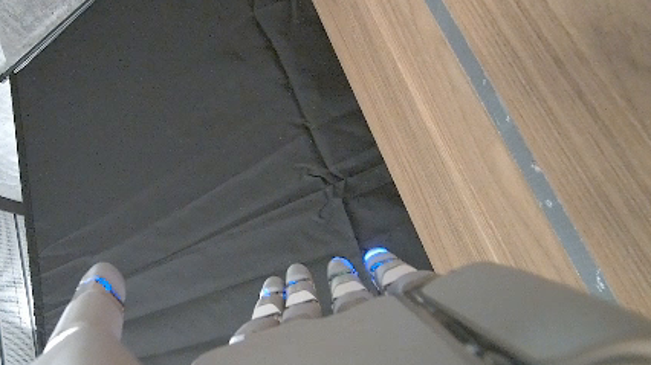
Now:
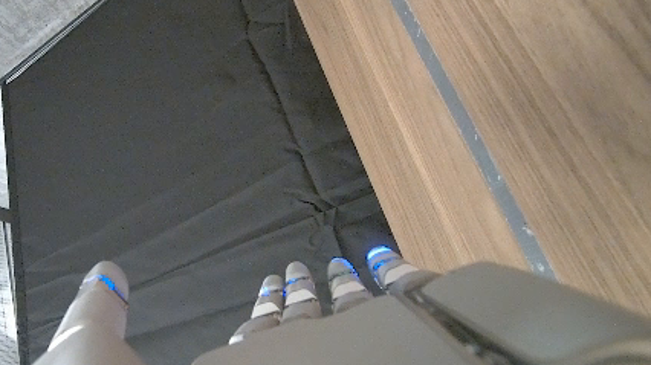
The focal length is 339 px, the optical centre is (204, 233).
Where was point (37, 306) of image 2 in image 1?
[52, 289]
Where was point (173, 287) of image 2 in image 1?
[184, 265]
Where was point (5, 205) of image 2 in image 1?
[16, 196]
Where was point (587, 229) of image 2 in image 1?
[592, 156]
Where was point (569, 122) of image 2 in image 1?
[574, 50]
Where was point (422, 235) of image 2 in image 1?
[431, 196]
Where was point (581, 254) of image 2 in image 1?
[586, 183]
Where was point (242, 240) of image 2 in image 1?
[251, 216]
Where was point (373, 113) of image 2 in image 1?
[381, 77]
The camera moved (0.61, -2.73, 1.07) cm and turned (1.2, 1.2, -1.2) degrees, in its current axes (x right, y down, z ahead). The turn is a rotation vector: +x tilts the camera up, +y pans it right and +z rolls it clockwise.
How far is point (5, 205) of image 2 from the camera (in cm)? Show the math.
In image 1: (16, 196)
Lens distortion: small
Without the rotation = (16, 196) rotated by (-1.2, -1.2, 1.2) degrees = (8, 199)
Parallax in y = 199 − 205 = -6 px, too small to triangulate
Depth ≈ 187.7 cm
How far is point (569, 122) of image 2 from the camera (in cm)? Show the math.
In image 1: (574, 50)
Lens distortion: small, but non-square pixels can throw off triangulation
Depth ≈ 16.3 cm
